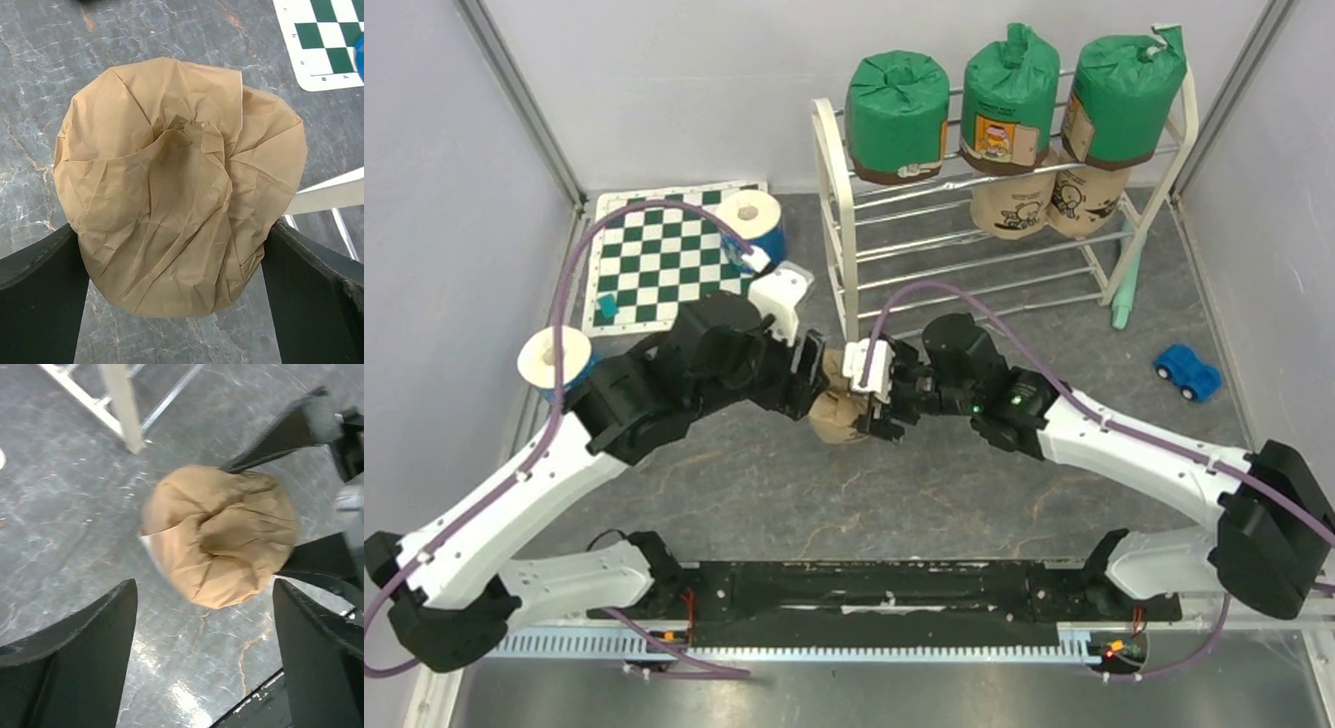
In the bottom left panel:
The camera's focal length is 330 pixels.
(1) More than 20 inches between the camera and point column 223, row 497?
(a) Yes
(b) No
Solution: (b)
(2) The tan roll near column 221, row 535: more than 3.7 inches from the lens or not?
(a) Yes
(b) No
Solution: (a)
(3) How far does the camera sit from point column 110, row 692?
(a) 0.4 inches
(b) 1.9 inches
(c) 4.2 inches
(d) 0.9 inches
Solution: (c)
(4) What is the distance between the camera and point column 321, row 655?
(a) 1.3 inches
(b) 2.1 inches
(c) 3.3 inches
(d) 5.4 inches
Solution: (c)
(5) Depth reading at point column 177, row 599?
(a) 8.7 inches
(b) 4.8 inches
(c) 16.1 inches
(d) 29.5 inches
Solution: (c)
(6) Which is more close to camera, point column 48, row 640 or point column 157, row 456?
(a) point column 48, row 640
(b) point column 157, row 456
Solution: (a)
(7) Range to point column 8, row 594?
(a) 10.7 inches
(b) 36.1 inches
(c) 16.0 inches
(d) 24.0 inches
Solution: (c)
